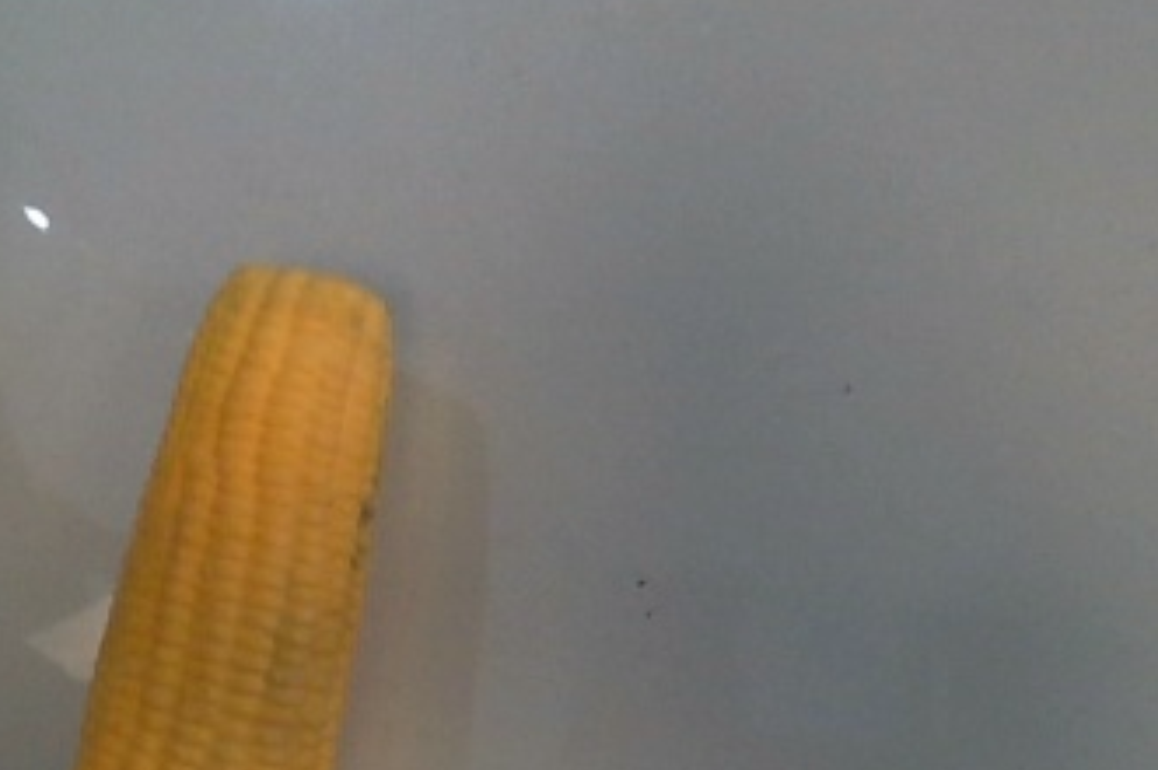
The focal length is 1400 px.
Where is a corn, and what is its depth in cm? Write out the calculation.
Position in the image: (225, 656)
Edges: (102, 639), (352, 687)
Size in the image = √((352 - 102)² + (687 - 639)²) = 255 px
True size ≈ 4.8 cm
Depth = focal length × true size / size in the image = 1400 × 4.8 / 255 = 26.4 cm
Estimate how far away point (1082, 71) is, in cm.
27.1
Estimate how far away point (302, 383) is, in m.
0.262
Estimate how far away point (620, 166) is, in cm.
29.4
